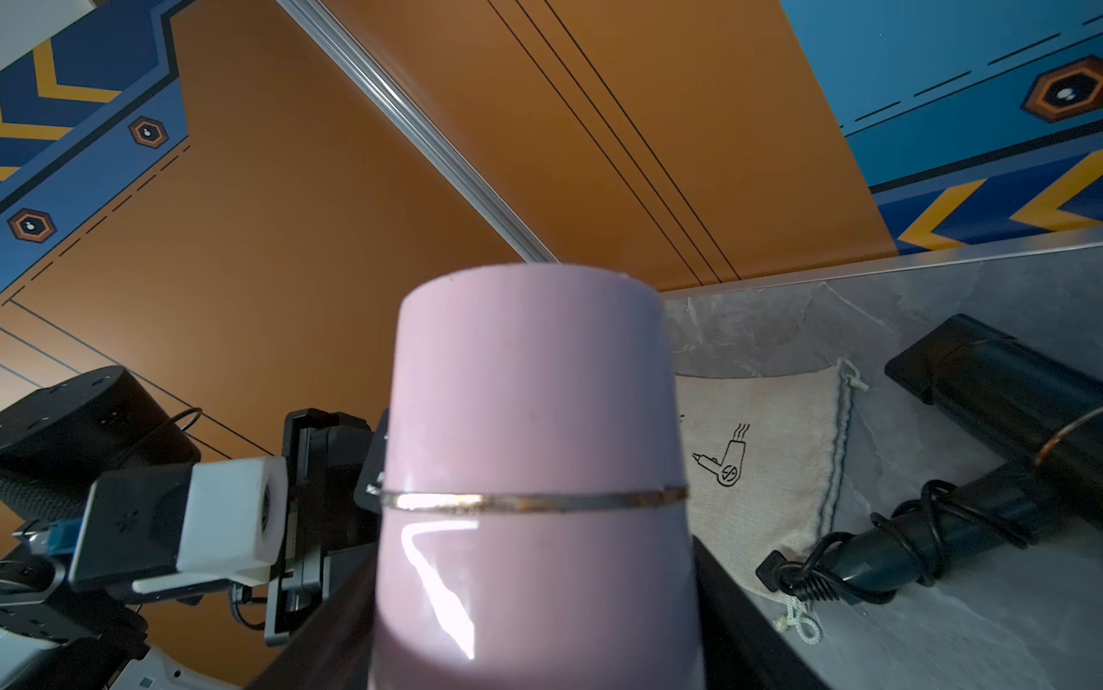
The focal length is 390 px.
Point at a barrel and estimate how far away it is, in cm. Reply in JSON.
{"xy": [531, 389], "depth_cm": 6.6}
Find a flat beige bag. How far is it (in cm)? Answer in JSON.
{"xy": [763, 453], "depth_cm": 40.0}
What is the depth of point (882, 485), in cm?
31.8
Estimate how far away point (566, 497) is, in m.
0.063
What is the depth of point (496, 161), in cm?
77.2
